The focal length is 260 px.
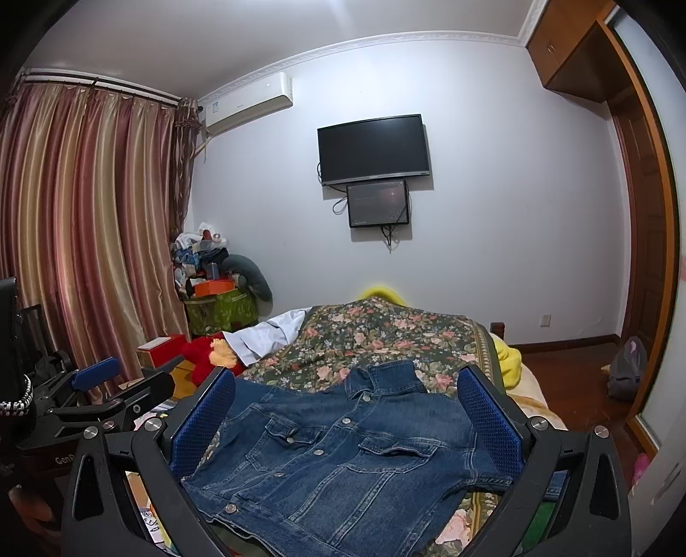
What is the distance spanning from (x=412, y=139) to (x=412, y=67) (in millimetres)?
672

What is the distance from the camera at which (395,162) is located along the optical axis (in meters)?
1.56

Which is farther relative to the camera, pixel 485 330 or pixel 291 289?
pixel 291 289

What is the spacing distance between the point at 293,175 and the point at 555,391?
2.32m

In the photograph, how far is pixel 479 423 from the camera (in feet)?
0.28

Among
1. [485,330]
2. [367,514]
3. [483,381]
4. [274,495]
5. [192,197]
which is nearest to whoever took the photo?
[483,381]

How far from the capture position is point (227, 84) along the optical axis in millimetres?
1748

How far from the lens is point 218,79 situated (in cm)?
162.2

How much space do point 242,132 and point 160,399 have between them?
238.5 cm

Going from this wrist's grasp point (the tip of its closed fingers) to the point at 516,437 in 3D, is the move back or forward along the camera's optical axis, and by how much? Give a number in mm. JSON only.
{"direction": "back", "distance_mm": 70}

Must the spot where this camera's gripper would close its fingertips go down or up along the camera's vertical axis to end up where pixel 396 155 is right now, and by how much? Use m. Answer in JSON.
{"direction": "up", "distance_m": 0.909}

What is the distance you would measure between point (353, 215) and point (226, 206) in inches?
45.47

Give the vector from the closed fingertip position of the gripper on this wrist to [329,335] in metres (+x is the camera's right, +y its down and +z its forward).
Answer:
(-0.059, 0.130, 0.820)

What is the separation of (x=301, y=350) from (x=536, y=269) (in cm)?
164.6

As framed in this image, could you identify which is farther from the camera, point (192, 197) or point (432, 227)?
point (192, 197)

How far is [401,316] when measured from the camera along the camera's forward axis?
1050 millimetres

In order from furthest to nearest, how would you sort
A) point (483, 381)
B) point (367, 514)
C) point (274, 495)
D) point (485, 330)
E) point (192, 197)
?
point (192, 197)
point (485, 330)
point (274, 495)
point (367, 514)
point (483, 381)

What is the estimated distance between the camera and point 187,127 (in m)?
1.79

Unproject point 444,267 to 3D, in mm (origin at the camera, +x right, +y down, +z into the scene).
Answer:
(664, -148, 1695)

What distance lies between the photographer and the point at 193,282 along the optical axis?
175.9 centimetres

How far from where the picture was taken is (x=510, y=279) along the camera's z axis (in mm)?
1575

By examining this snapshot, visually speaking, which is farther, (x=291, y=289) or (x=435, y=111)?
(x=291, y=289)

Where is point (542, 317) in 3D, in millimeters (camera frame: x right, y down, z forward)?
(1453, 209, 1550)

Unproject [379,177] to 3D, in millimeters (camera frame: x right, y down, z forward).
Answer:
(220, -734, 1609)

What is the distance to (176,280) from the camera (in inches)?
70.98

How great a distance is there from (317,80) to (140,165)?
156.6 centimetres

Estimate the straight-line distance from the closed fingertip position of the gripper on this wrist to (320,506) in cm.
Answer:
24.4
